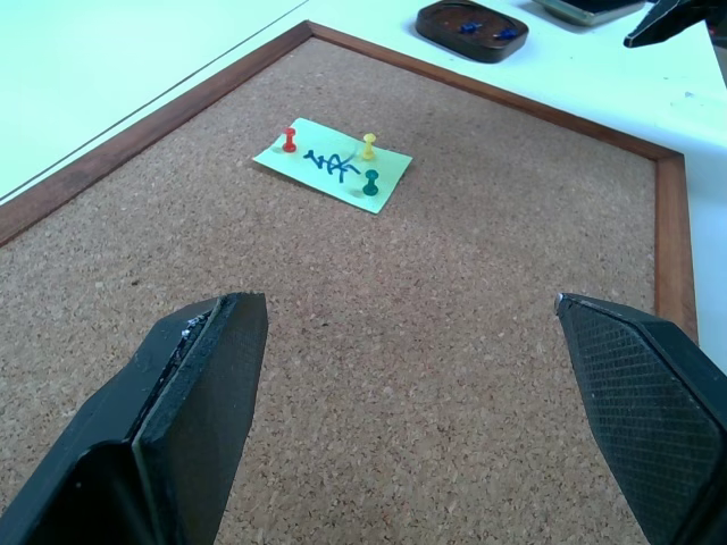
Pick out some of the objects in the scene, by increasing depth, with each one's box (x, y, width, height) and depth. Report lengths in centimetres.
1. cork board: [0, 39, 675, 505], 16.9 cm
2. green push pin: [362, 169, 16, 27], 22.5 cm
3. green paper note: [254, 118, 157, 95], 24.7 cm
4. dark wooden tray: [416, 0, 112, 62], 37.9 cm
5. blue push pin: [459, 22, 23, 12], 38.2 cm

